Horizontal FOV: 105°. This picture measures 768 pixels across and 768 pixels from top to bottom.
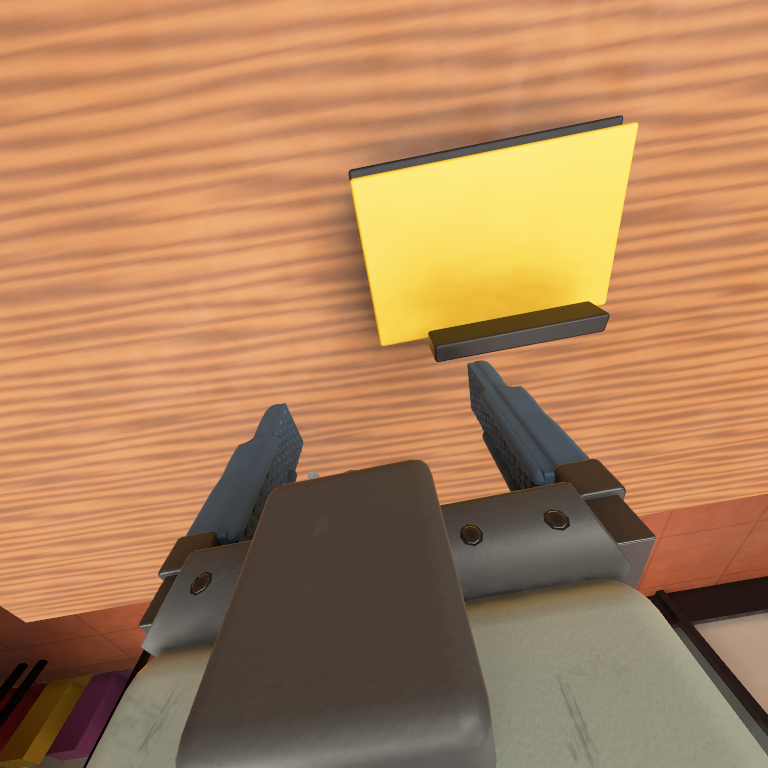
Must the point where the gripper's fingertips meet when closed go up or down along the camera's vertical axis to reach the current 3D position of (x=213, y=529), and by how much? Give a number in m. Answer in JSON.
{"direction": "down", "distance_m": 0.033}

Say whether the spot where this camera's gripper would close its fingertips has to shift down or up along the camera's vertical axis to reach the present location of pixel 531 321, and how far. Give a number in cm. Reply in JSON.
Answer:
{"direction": "up", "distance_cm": 4.7}

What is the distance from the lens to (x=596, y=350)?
10.95 inches

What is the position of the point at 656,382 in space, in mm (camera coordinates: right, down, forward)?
(278, -2, 300)

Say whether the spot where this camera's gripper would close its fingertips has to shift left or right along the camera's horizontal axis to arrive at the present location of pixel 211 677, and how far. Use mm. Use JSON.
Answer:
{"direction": "left", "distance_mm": 17}

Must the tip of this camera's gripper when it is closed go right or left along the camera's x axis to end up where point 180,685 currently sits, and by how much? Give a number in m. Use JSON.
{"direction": "left", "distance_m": 0.033}

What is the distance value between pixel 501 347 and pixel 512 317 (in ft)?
0.07

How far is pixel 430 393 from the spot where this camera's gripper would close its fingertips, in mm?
138

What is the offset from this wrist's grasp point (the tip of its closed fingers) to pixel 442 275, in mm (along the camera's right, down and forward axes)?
(39, -81, 31)

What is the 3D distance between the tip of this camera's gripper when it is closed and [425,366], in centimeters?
12.6

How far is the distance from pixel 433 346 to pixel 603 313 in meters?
0.10

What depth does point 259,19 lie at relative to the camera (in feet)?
0.54

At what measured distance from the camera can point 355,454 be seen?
317 mm

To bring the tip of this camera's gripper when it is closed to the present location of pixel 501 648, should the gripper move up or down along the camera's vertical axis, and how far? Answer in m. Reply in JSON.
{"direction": "down", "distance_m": 0.029}

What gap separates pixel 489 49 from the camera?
0.18 m

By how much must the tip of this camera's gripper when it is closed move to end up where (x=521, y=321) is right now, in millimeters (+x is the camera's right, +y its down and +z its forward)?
(82, -48, 14)

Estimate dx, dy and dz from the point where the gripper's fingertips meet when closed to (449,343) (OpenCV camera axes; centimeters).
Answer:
(3.9, -3.4, 0.8)

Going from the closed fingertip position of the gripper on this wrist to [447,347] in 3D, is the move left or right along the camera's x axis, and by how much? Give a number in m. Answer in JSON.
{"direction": "right", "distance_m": 0.038}

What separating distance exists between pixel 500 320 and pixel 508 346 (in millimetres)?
18

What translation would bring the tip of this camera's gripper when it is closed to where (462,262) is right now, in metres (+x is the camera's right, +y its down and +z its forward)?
(0.051, -0.088, 0.028)
